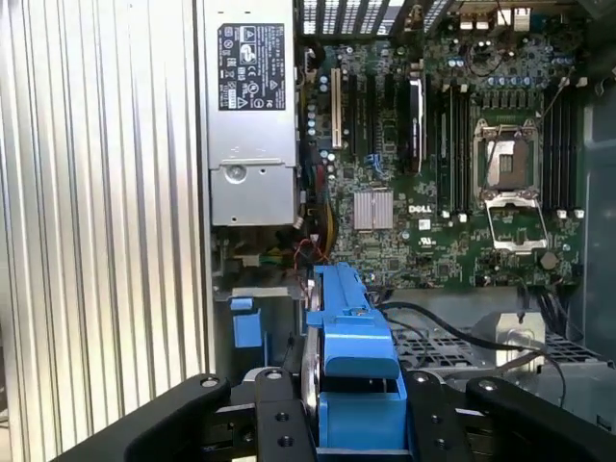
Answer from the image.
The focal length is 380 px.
Estimate, in the real 3D scene, the distance from point column 477, row 145 to point column 164, row 278. [cm] 40.7
Need depth of point column 415, row 317 from the camera. [cm] 45.5
I want to know how far point column 588, row 94 is from point column 415, row 317. [cm] 32.5
Looking at this photo, what's the depth of point column 588, row 94 in cm? 42.9
Range to point column 340, row 128 in cm? 41.7
What's the depth of point column 164, row 278 in this frame in cm? 46.3
Is the camera more than 20 centimeters away from point column 37, row 270? yes
